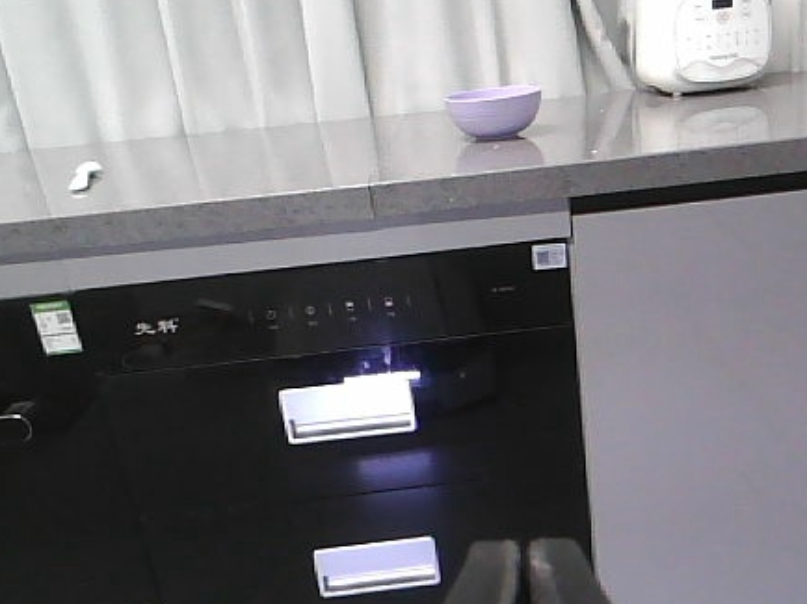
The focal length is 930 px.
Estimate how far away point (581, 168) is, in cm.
104.8
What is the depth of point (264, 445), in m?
1.208
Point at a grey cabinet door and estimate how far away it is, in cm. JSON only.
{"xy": [759, 409], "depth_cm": 119.6}
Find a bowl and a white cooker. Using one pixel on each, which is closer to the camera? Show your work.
Bowl: at (493, 112), depth ≈ 120.7 cm
White cooker: at (703, 25), depth ≈ 140.1 cm
Compare the depths: 120.7 < 140.1
Closer to the camera: bowl
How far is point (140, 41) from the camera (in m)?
1.575
